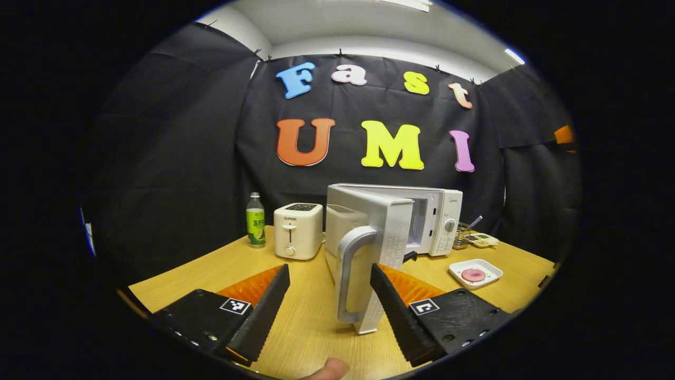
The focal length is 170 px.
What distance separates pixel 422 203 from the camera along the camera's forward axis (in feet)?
1.476

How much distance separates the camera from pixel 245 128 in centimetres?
76.3

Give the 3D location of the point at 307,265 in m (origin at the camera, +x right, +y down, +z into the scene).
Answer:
(-0.073, 0.220, 0.406)

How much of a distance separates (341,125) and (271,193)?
0.540 meters

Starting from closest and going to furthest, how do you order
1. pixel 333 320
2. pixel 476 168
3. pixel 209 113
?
pixel 333 320
pixel 209 113
pixel 476 168

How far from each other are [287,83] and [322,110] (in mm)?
350

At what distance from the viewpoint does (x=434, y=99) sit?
2.553 ft

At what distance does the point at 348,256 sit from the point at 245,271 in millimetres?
321

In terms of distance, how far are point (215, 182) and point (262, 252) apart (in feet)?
1.615

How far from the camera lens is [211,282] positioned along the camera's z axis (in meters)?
0.240

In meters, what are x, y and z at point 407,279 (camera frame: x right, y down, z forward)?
(0.057, 0.077, 0.107)

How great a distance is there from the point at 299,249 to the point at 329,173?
0.481 meters

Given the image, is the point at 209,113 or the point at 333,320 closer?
the point at 333,320

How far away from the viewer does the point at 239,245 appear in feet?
1.556

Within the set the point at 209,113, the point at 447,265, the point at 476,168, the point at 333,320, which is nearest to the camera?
the point at 333,320

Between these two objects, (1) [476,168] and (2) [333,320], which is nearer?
(2) [333,320]

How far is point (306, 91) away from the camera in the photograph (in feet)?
2.705

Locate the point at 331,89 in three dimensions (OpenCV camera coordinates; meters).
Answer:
(-0.020, -0.693, 0.824)

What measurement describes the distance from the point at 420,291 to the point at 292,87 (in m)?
1.134

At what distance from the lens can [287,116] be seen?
0.814m

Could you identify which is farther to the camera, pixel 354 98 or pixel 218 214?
pixel 354 98

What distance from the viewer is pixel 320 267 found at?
40.0 centimetres

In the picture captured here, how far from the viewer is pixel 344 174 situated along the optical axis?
81.4 centimetres
